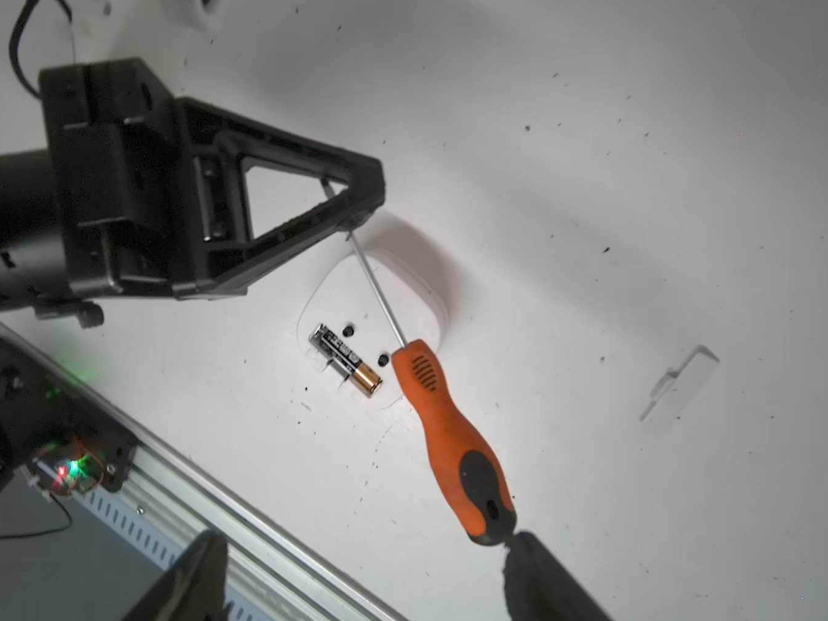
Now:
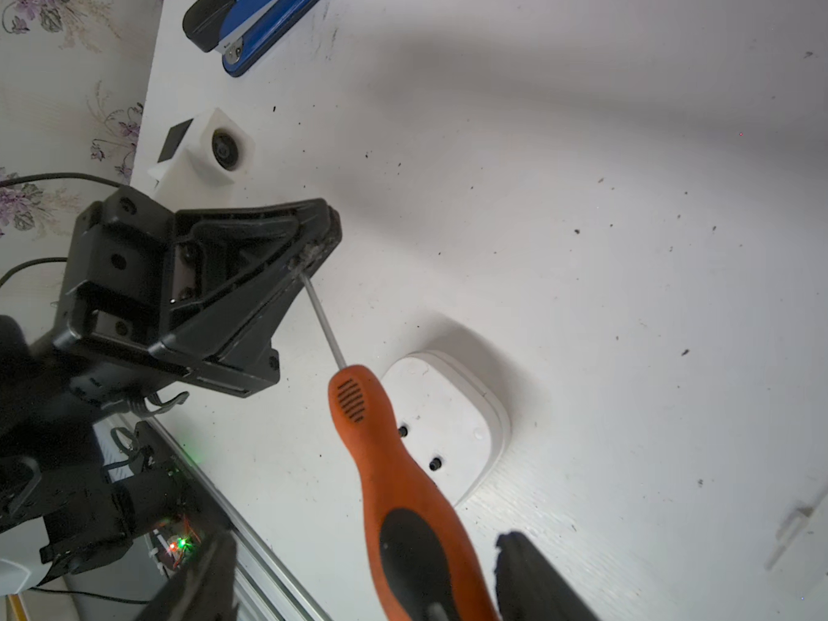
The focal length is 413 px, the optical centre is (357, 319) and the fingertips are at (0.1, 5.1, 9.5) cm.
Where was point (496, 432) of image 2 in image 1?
[441, 327]
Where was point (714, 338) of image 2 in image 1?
[628, 235]
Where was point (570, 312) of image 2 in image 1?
[511, 211]
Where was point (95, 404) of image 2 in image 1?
out of view
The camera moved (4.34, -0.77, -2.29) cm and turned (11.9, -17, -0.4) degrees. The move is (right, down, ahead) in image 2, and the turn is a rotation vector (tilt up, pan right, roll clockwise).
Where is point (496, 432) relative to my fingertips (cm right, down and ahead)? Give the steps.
In image 1: (441, 327)
Lens distortion: small
Without the rotation = (441, 327) rotated by (-11.9, 17, 0.4) degrees = (586, 422)
Shift in x = 586 − 496 = 90 px
Pixels from centre = 586 − 357 = 229 px
Depth = (focal length × move right − pixels from centre × move ahead) / shift = (413 × 4.34 − 229 × (-2.29)) / 90 = (1792.42 − (-524.41)) / 90 = 2316.83 / 90 = 25.7 cm
Right of the camera ≈ 8.6 cm
Down from the camera ≈ 6.6 cm
Offset = (right, down, depth) − fingertips = (8.6, 6.6, 25.7) − (0.1, 5.1, 9.5) = (8.5, 1.5, 16.2) cm
Between the fingers? no
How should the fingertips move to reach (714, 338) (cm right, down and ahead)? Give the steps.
In image 1: (628, 235)
Lens distortion: small
Without the rotation = (628, 235) rotated by (-11.9, 17, 0.4) degrees = (843, 314)
Shift in x = 843 − 714 = 129 px
Pixels from centre = 843 − 357 = 486 px
Depth = (focal length × move right − pixels from centre × move ahead) / shift = (413 × 4.34 − 486 × (-2.29)) / 129 = (1792.42 − (-1112.94)) / 129 = 2905.36 / 129 = 22.5 cm
Right of the camera = (x − centre x) × depth / focal length = (714 − 357) × 22.5 / 413 = 19.4 cm
Down from the camera = (y − centre y) × depth / focal length = (338 − 319) × 22.5 / 413 = 1.0 cm
Offset = (right, down, depth) − fingertips = (19.4, 1.0, 22.5) − (0.1, 5.1, 9.5) = (19.3, -4.1, 13.0) cm
Between the fingers? no
